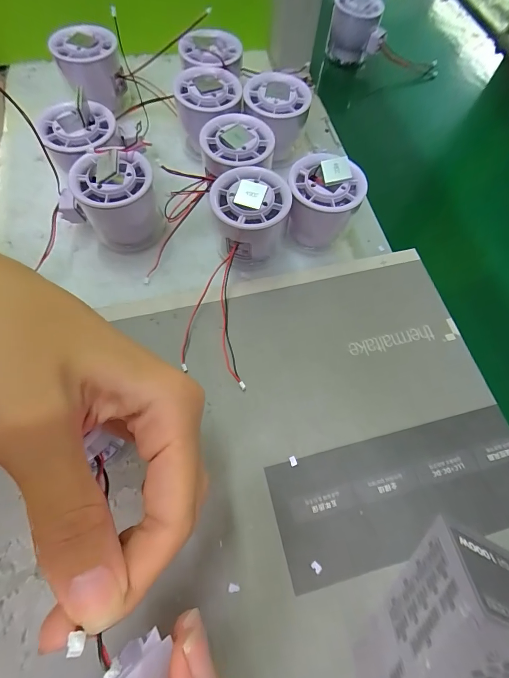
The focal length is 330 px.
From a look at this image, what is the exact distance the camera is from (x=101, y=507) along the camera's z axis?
97 millimetres

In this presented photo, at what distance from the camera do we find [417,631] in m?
0.180

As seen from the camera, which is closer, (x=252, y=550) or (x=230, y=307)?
(x=252, y=550)

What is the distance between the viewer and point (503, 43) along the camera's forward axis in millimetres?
487

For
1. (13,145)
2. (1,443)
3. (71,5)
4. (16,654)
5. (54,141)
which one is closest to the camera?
(1,443)

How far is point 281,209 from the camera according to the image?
23.7 centimetres

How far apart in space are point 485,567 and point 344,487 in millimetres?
90

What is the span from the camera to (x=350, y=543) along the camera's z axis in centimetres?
19.8

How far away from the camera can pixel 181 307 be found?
10.14 inches

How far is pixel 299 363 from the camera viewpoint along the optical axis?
242 mm

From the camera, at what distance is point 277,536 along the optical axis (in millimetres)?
199

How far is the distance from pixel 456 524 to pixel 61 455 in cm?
22.3

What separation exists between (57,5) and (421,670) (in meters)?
0.539

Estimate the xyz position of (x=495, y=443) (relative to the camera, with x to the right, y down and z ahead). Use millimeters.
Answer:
(161, 70, 219)

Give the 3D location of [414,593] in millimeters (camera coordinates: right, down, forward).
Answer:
(92, 146, 187)

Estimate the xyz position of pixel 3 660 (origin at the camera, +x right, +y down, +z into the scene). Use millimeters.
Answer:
(-128, 164, 170)

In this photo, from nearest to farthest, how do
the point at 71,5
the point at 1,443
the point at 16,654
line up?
the point at 1,443 < the point at 16,654 < the point at 71,5

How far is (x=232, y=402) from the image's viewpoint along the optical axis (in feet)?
0.751

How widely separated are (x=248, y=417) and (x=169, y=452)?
0.117 meters

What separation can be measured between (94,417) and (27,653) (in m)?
0.162

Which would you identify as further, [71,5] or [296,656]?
[71,5]

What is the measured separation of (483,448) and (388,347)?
0.291 feet

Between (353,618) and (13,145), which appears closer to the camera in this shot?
(353,618)
